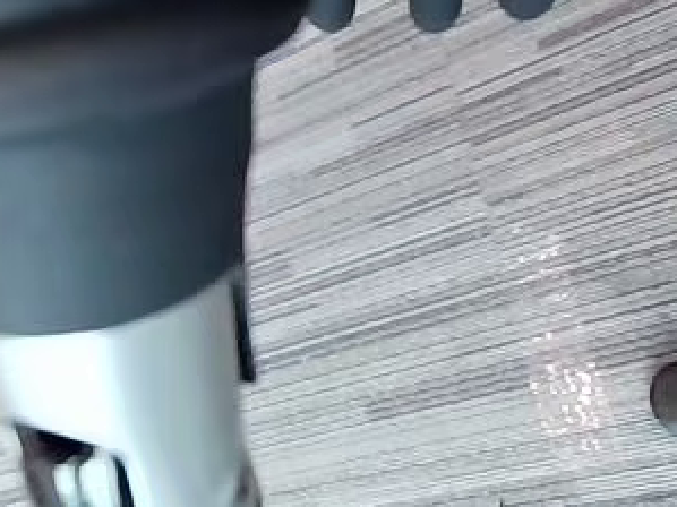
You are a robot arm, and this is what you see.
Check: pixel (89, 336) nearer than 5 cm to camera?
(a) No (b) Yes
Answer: (a)
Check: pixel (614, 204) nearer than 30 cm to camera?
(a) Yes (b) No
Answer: (b)
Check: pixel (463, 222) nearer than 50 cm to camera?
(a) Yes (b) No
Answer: (b)
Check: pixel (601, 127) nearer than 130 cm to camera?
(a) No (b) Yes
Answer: (b)
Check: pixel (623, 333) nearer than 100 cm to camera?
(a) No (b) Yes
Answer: (b)
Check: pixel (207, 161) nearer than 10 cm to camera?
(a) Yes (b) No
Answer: (a)
